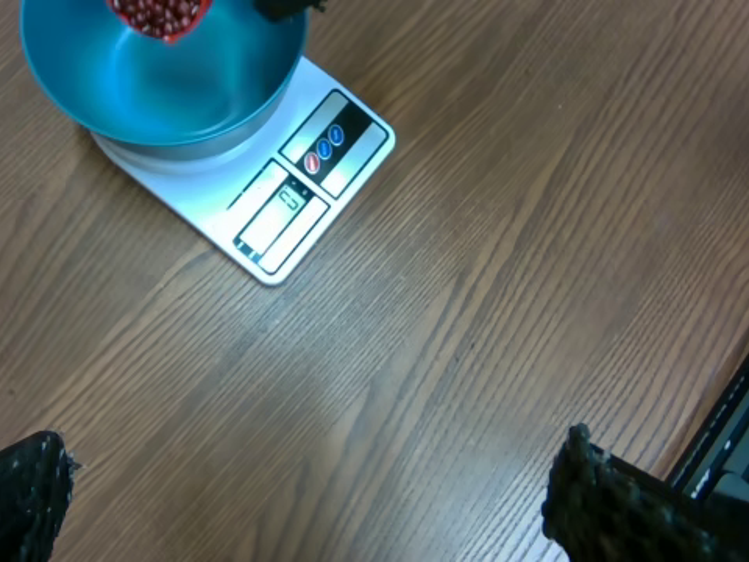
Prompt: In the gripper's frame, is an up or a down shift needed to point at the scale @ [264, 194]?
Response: You'd move down.

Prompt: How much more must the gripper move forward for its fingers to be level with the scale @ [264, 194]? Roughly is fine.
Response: 28 centimeters more.

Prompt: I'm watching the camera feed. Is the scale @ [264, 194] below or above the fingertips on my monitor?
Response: The scale @ [264, 194] appears above the fingertips in the image.

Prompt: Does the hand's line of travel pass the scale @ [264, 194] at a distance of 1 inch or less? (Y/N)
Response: N.

